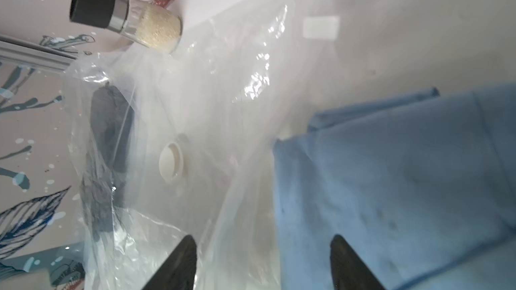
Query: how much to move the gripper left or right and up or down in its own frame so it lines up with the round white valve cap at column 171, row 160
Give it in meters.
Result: To line the gripper up with the round white valve cap at column 171, row 160 in its own frame, it should move 0.127 meters to the left and 0.108 meters down.
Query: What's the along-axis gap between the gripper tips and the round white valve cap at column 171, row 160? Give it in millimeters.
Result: Looks like 201 millimeters.
